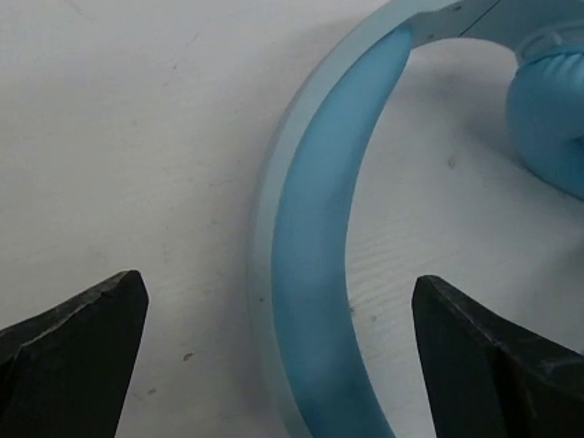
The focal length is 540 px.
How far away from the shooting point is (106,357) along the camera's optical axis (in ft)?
0.398

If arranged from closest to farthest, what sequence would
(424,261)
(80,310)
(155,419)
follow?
(80,310)
(155,419)
(424,261)

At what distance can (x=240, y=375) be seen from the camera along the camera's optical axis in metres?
0.174

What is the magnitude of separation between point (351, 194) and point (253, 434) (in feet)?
0.268

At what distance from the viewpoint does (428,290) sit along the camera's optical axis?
0.128 m

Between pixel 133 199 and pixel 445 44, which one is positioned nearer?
pixel 133 199

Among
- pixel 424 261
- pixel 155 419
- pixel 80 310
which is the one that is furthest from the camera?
pixel 424 261

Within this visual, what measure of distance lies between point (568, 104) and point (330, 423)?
0.114 meters

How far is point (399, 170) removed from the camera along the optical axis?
0.203 meters

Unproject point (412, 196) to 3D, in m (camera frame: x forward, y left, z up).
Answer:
(0.201, -0.045, 0.008)

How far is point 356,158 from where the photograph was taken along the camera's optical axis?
0.510 ft

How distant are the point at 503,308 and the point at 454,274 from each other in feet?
0.072

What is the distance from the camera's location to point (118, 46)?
0.195 metres

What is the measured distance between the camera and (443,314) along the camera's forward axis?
115 millimetres

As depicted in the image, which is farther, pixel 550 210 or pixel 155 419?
pixel 550 210

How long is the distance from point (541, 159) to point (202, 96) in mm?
124

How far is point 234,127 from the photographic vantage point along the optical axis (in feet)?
0.641

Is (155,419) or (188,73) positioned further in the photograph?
(188,73)

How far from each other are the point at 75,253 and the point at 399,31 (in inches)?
4.80

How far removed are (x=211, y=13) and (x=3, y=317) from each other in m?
0.129

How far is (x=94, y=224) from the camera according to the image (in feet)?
0.584

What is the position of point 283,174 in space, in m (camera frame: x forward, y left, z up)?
(0.147, 0.002, 0.012)

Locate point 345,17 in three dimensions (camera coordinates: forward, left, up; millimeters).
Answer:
(216, -22, 80)
